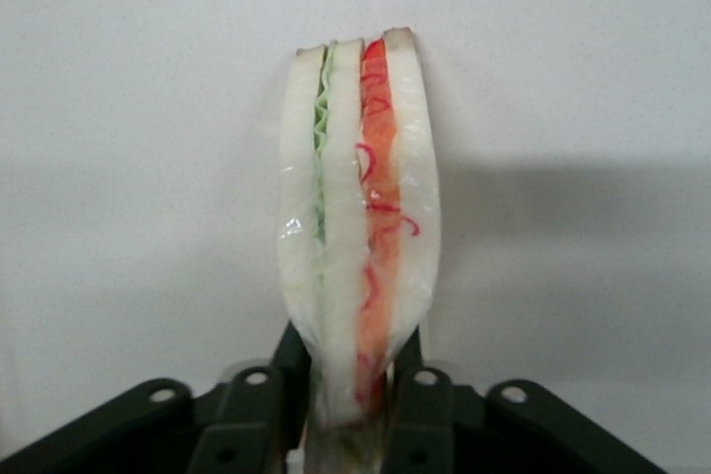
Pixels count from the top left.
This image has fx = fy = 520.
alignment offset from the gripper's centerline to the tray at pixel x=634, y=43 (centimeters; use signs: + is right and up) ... [+10.4, +9.4]
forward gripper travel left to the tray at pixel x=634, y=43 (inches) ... 2.0
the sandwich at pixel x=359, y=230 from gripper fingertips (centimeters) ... 4.4
